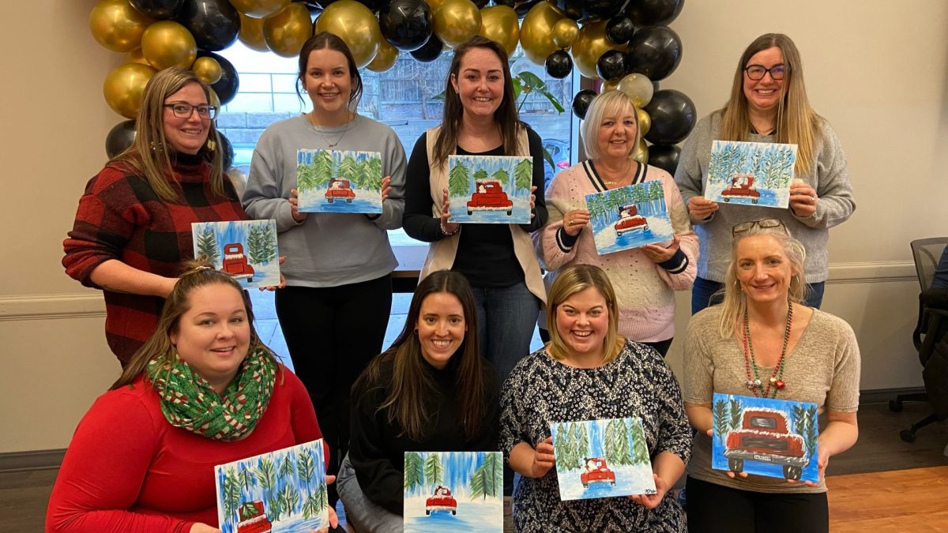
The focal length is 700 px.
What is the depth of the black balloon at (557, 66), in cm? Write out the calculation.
Edges: (560, 49), (560, 79)
Actual size ≈ 13.6 cm
Size in pixels = 79 - 49 = 30 px
Depth = focal length × actual size / size in pixels = 700 × 13.6 / 30 = 317.3 cm
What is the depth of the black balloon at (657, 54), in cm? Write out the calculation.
Edges: (625, 54), (682, 54)
Actual size ≈ 25.5 cm
Size in pixels = 682 - 625 = 57 px
Depth = focal length × actual size / size in pixels = 700 × 25.5 / 57 = 313.2 cm
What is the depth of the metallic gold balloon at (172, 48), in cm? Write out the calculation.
Edges: (140, 45), (196, 45)
Actual size ≈ 22.3 cm
Size in pixels = 196 - 140 = 56 px
Depth = focal length × actual size / size in pixels = 700 × 22.3 / 56 = 278.8 cm
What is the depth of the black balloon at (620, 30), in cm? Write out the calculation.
Edges: (605, 30), (635, 30)
Actual size ≈ 13.7 cm
Size in pixels = 635 - 605 = 30 px
Depth = focal length × actual size / size in pixels = 700 × 13.7 / 30 = 319.7 cm
